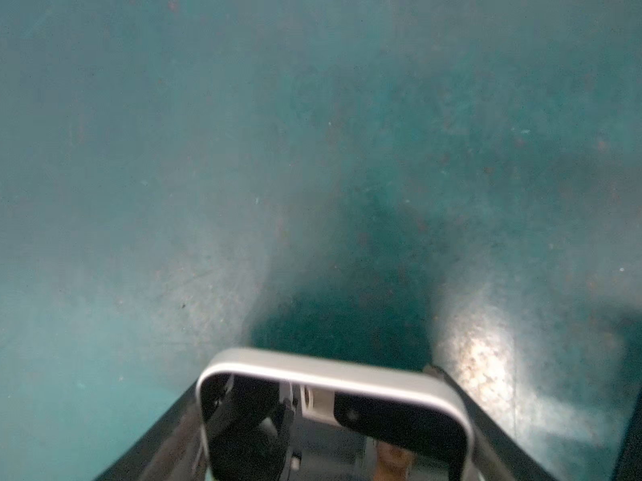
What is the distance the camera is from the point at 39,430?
5.25 inches

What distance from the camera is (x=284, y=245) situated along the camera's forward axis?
101mm

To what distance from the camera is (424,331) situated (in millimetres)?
96

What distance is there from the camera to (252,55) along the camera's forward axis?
0.09 m

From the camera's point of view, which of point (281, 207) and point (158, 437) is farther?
point (281, 207)

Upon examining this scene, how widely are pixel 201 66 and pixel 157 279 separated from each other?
0.08m

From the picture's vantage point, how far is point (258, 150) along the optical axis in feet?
0.32

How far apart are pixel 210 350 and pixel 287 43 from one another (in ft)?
0.37

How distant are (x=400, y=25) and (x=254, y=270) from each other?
9.3cm

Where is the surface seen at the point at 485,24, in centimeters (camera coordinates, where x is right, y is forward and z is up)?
(5.1, 8.1, 6.2)

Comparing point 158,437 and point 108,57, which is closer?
point 158,437

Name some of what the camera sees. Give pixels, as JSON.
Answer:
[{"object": "phone", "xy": [393, 419]}]

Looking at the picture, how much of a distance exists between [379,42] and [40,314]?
0.18m

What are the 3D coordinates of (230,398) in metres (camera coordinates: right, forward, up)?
(-0.025, 0.075, -0.040)

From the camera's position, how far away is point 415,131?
8.8 cm

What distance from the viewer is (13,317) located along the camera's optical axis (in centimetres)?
12.7

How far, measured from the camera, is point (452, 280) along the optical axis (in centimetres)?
9.3
